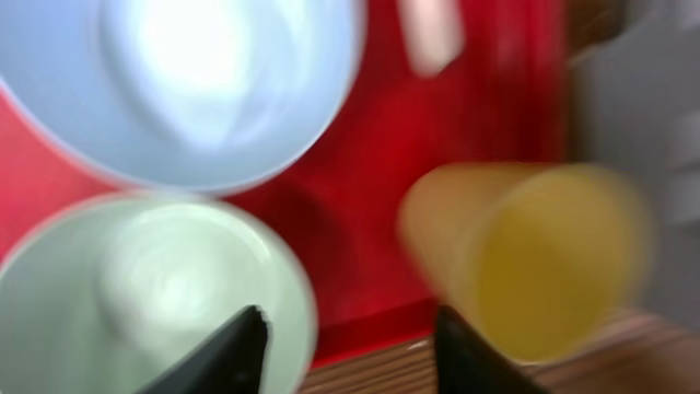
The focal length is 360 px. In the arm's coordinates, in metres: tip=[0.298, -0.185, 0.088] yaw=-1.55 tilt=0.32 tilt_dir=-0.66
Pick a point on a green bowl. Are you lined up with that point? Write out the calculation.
Green bowl: pixel (132, 286)
Spot straight below the gripper: (310, 223)
Gap right in the image ≈ -0.089 m
Gap up in the image ≈ -0.027 m
Image right, in the arm's axes = (cos(yaw), sin(yaw)) = (cos(-1.55), sin(-1.55)) = (0.021, -1.000)
Image up, in the arm's axes = (-sin(yaw), cos(yaw)) = (1.000, 0.021)
Move = gap right · image right + gap up · image up = -0.089 · (0.021, -1.000) + (-0.027) · (1.000, 0.021) = (-0.029, 0.088) m
New position = tip + move = (0.298, -0.185) + (-0.029, 0.088) = (0.269, -0.097) m
Length of the move = √((-0.029)² + 0.088²) = 0.093 m
Lined up (within 0.02 m)? 0.093 ≥ 0.02, so no
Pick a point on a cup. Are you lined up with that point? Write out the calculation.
Cup: pixel (536, 252)
Spot straight below the gripper: (310, 223)
Gap right in the image ≈ 0.090 m
Gap up in the image ≈ -0.001 m
Image right, in the arm's axes = (cos(yaw), sin(yaw)) = (cos(-1.55), sin(-1.55)) = (0.021, -1.000)
Image up, in the arm's axes = (-sin(yaw), cos(yaw)) = (1.000, 0.021)
Move = gap right · image right + gap up · image up = 0.090 · (0.021, -1.000) + (-0.001) · (1.000, 0.021) = (0.001, -0.090) m
New position = tip + move = (0.298, -0.185) + (0.001, -0.090) = (0.299, -0.275) m
Length of the move = √(0.001² + (-0.090)²) = 0.090 m
Lined up (within 0.02 m)? 0.090 ≥ 0.02, so no
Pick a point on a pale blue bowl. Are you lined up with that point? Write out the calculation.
Pale blue bowl: pixel (209, 77)
Spot straight below the gripper: (310, 223)
Gap right in the image ≈ -0.047 m
Gap up in the image ≈ 0.072 m
Image right, in the arm's axes = (cos(yaw), sin(yaw)) = (cos(-1.55), sin(-1.55)) = (0.021, -1.000)
Image up, in the arm's axes = (-sin(yaw), cos(yaw)) = (1.000, 0.021)
Move = gap right · image right + gap up · image up = -0.047 · (0.021, -1.000) + 0.072 · (1.000, 0.021) = (0.071, 0.049) m
New position = tip + move = (0.298, -0.185) + (0.071, 0.049) = (0.369, -0.136) m
Length of the move = √(0.071² + 0.049²) = 0.086 m
Lined up (within 0.02 m)? 0.086 ≥ 0.02, so no
